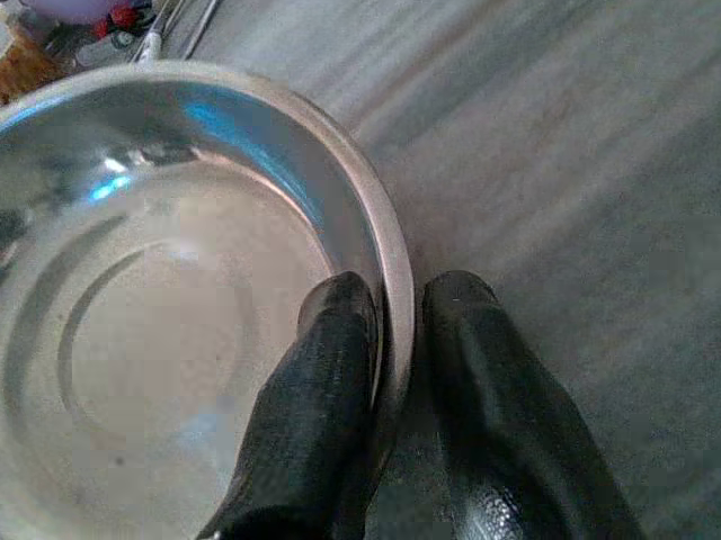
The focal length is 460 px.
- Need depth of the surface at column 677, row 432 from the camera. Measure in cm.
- roughly 7.3 cm
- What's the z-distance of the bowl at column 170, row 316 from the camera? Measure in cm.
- roughly 13.0 cm
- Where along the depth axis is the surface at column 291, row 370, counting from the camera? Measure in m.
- roughly 0.067 m
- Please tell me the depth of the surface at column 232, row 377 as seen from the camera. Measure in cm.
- roughly 11.8 cm
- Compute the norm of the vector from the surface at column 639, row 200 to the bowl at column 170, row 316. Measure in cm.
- roughly 12.0 cm
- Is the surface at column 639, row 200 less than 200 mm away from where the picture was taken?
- yes
